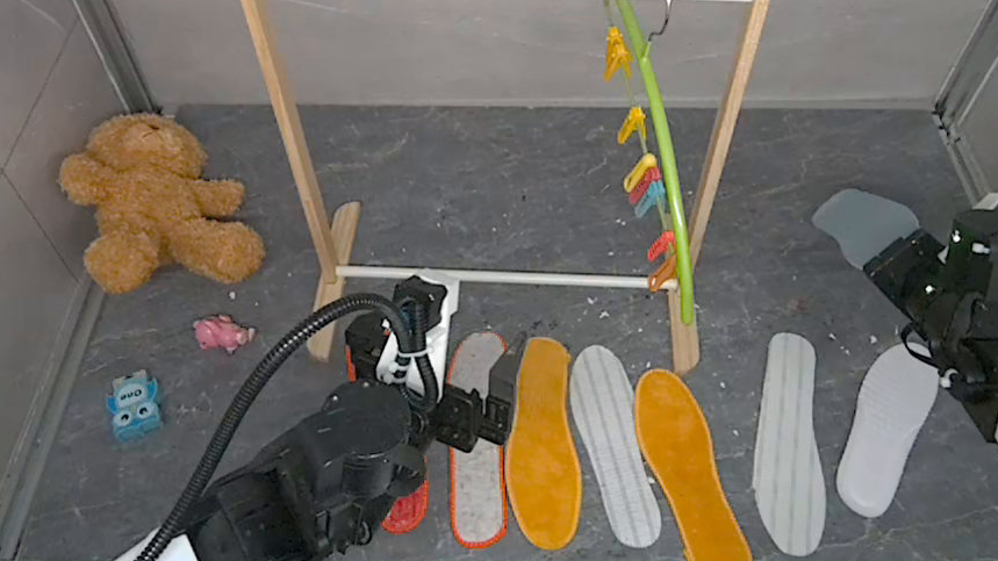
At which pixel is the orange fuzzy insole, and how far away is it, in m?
(676, 436), 0.914 m
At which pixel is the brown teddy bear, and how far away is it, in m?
(146, 184), 1.041 m
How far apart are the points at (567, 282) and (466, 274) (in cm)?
12.6
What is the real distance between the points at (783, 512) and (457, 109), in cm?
67.8
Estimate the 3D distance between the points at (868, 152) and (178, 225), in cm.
92.7
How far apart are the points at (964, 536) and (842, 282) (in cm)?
30.6
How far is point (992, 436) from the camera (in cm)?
60.3
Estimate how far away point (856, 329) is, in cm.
100.8
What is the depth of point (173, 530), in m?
0.499
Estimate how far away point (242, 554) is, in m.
0.520
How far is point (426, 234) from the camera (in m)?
1.096
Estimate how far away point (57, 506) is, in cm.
87.5
